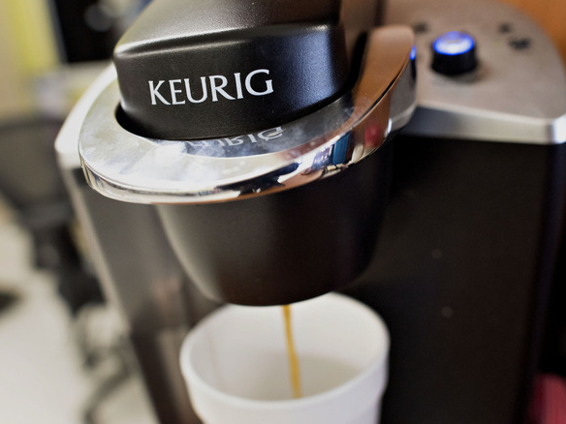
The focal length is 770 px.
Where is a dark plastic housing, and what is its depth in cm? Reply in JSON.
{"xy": [282, 237], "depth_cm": 30.7}
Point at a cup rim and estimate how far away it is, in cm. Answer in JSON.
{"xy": [288, 403], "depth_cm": 33.6}
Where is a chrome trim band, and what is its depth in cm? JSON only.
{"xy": [253, 151], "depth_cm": 27.9}
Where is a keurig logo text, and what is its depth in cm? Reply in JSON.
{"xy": [210, 88], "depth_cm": 28.7}
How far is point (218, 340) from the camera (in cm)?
40.4
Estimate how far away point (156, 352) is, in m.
0.442
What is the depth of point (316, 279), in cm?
32.3
